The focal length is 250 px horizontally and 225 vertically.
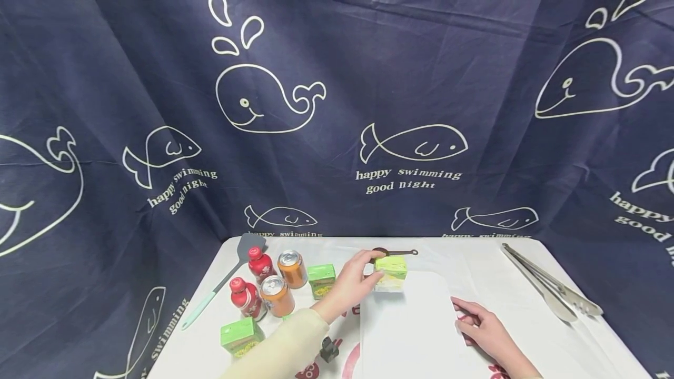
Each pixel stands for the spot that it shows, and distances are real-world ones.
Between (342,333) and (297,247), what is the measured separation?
0.30 meters

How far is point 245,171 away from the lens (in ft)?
2.14

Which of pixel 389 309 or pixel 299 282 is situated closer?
pixel 389 309

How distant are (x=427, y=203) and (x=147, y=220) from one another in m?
0.70

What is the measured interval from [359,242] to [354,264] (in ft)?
0.97

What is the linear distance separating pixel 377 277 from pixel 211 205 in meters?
0.55

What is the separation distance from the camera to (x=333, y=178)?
61.5 cm

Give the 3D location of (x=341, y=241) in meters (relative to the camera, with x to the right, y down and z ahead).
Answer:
(0.034, 0.189, 0.797)

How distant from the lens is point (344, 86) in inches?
19.19

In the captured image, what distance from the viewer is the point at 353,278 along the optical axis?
47.7 cm

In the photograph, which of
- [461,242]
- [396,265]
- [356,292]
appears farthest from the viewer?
[461,242]

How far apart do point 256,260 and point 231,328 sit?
0.530ft

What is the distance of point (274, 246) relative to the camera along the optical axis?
2.660 feet

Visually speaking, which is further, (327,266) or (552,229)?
(552,229)

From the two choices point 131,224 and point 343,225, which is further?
point 343,225

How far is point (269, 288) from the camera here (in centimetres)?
56.5

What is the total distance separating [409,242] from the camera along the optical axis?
0.77 m

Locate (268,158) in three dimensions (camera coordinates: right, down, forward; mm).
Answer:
(-153, -83, 602)

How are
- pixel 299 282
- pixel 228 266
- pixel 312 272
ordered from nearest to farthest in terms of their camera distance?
pixel 312 272 → pixel 299 282 → pixel 228 266

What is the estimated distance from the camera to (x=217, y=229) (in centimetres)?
81.8

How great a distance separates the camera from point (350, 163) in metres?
0.59

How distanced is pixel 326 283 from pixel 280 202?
275 millimetres

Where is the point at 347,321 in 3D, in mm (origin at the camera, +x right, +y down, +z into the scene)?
(39, 352, 592)
